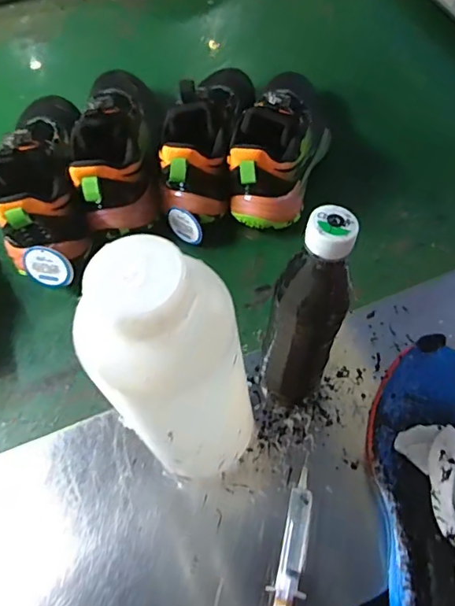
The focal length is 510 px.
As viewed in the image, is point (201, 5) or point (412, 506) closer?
point (412, 506)

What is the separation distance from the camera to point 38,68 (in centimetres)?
82.4

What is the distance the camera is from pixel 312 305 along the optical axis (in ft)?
1.199

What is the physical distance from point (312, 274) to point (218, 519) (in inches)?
9.12

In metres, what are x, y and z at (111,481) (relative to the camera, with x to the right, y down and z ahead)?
(-0.099, 0.156, 0.466)

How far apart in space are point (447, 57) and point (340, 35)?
184 millimetres

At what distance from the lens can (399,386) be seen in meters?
0.457

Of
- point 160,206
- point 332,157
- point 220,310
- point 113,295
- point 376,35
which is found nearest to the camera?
point 113,295

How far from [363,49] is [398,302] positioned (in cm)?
53.2

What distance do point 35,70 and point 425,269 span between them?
66.3 cm

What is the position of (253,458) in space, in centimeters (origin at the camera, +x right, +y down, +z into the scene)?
(2.5, 13.9, 46.2)

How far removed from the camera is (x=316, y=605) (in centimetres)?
40.2

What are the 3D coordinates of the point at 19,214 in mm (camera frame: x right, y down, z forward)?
(-194, -84, 510)

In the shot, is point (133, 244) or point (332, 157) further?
point (332, 157)

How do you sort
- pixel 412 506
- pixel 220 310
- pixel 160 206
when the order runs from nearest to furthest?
pixel 220 310, pixel 412 506, pixel 160 206

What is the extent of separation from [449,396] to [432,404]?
19 millimetres

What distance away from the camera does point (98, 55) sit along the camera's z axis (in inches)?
33.07

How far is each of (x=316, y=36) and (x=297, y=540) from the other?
2.584 ft

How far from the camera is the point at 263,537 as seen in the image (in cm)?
42.6

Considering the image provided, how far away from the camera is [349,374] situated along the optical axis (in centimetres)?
49.4

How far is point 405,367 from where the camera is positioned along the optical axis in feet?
1.508

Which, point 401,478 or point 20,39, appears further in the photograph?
point 20,39

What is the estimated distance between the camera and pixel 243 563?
0.418 metres
